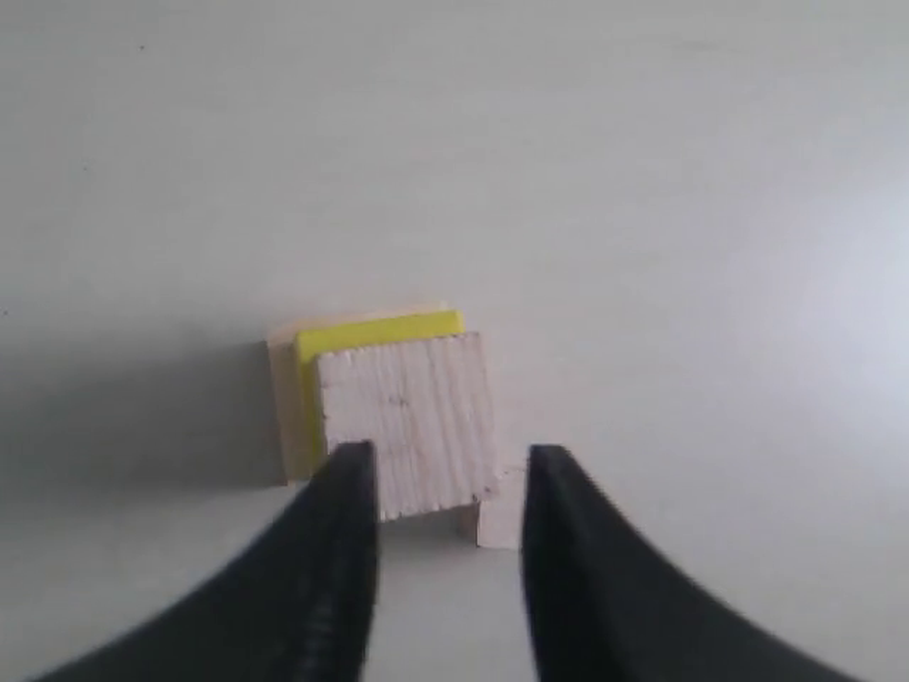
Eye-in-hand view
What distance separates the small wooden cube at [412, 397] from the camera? 0.198 m.
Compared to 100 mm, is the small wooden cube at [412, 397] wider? No.
